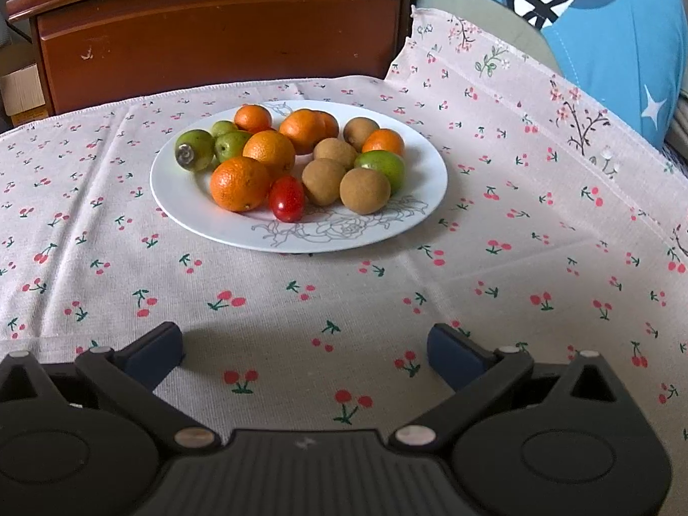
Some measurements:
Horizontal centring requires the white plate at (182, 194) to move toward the right.
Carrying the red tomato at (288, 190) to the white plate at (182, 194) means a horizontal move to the left in the frame.
